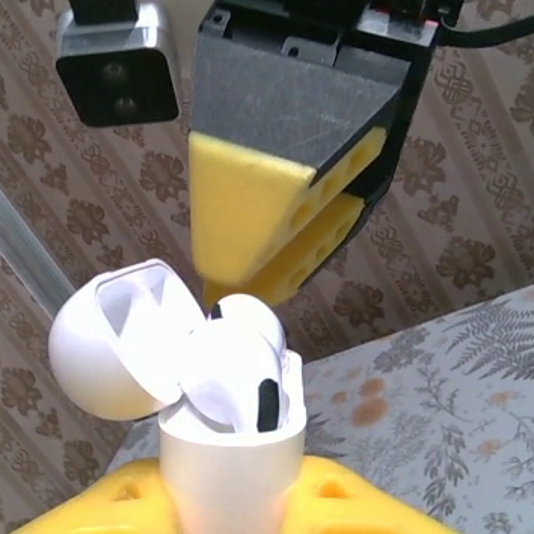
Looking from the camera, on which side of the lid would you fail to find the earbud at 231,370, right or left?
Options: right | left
left
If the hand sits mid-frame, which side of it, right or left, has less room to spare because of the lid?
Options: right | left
left
